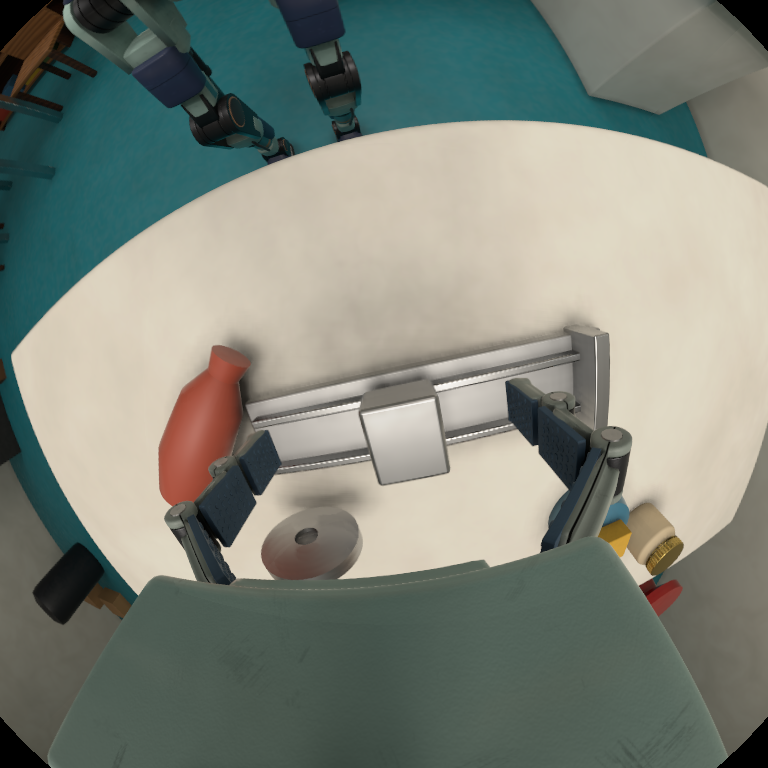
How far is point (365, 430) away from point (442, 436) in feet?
0.189

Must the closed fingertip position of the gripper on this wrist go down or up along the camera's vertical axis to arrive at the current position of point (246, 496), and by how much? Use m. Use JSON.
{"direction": "down", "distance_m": 0.031}

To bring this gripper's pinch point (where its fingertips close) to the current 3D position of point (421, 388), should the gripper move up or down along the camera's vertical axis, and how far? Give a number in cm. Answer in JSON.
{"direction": "up", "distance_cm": 2.0}

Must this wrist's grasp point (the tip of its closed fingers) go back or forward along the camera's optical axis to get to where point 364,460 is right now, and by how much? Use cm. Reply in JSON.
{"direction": "forward", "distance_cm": 10.5}

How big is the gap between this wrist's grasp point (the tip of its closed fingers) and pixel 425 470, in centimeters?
8.4

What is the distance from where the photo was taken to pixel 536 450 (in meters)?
0.301

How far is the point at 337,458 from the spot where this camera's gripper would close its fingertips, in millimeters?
125

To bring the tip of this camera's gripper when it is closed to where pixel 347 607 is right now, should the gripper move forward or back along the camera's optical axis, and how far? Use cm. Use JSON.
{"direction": "back", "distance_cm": 13.1}

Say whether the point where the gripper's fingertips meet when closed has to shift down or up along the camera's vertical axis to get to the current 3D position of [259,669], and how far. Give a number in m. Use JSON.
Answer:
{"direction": "down", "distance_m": 0.016}

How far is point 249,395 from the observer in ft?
0.953

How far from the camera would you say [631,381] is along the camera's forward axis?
0.899 ft

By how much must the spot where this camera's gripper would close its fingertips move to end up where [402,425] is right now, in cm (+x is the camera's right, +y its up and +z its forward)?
(1.2, -0.6, 5.3)

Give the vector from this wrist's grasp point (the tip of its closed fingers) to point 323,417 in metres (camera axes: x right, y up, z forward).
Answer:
(-0.058, -0.007, 0.110)

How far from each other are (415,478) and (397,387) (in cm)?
7.5

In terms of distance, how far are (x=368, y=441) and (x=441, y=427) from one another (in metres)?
0.055

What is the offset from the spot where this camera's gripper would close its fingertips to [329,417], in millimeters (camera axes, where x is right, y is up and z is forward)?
(-52, -7, 110)

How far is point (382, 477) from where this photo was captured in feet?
0.773

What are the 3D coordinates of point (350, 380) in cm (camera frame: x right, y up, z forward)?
(-2.9, 0.3, 26.8)

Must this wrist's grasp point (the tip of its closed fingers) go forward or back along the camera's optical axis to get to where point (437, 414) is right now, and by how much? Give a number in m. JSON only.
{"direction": "forward", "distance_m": 0.050}

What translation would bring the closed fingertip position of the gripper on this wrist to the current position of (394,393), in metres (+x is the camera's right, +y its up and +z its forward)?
(0.007, 0.016, 0.069)
